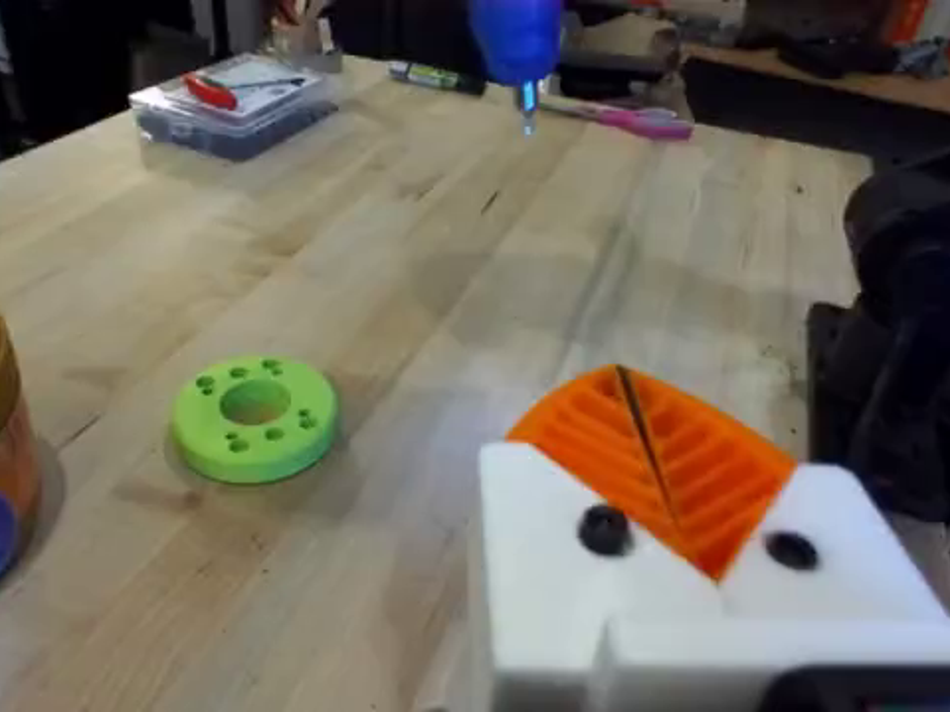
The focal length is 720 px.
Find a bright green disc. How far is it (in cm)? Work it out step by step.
Pixel: (258, 406)
Opposite edges: (173, 419), (335, 419)
Span in pixels = 335 − 173 = 162 px
Real span ≈ 8.5 cm
Depth = focal length × real span ÷ span in pixels = 720 × 8.5 ÷ 162 = 37.8 cm
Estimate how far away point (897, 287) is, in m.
0.36
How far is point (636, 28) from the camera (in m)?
1.69
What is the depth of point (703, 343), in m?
0.51
